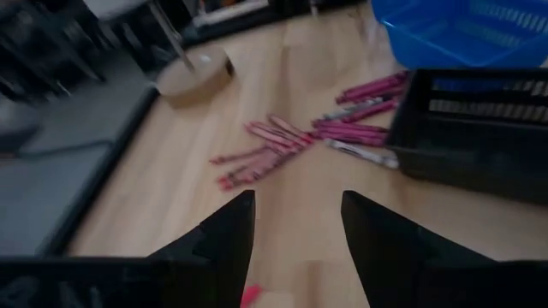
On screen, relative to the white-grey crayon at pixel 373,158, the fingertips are lower.
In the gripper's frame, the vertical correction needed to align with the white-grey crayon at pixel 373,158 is 4 cm down.
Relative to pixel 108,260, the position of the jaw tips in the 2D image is higher.
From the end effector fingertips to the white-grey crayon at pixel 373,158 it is 19 cm.
